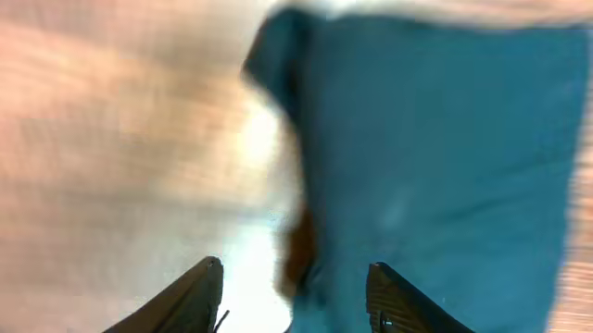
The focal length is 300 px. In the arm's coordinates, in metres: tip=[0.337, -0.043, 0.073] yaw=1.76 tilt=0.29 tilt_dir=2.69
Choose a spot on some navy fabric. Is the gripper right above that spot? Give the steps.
Navy fabric: at (435, 109)
Spot straight below the gripper: (271, 192)
Error right in the image ~ 0.099 m
Error up in the image ~ 0.048 m
Image right, in the arm's axes = (cos(yaw), sin(yaw)) = (cos(1.76), sin(1.76)) = (-0.188, 0.982)
Image up, in the arm's axes = (-sin(yaw), cos(yaw)) = (-0.982, -0.188)
Move = error right * image right + error up * image up = 0.099 * (-0.188, 0.982) + 0.048 * (-0.982, -0.188) = (-0.066, 0.088) m
Goal = tip + move = (0.337, -0.043) + (-0.066, 0.088) = (0.271, 0.045) m
Distance to move = sqrt((-0.066)**2 + 0.088**2) = 0.110 m
Lined up (within 0.02 m)? 0.110 >= 0.02, so no
